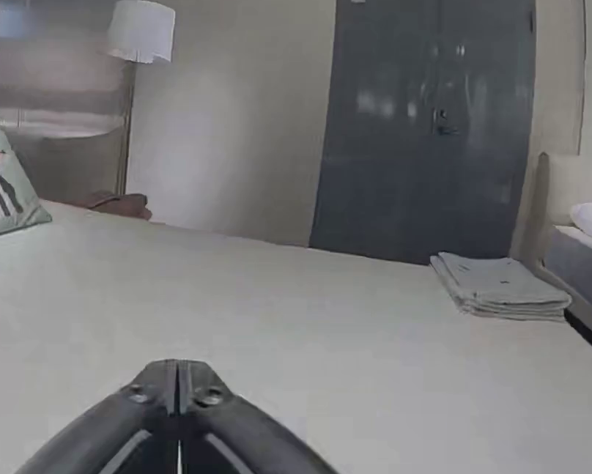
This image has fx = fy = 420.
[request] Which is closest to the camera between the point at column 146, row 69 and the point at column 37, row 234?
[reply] The point at column 37, row 234
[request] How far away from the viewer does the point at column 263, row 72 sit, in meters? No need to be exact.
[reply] 2.6 m
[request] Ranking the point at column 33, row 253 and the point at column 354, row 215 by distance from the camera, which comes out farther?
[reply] The point at column 354, row 215
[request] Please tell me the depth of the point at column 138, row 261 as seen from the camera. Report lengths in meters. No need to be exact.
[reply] 0.9 m
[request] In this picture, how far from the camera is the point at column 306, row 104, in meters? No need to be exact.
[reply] 2.6 m
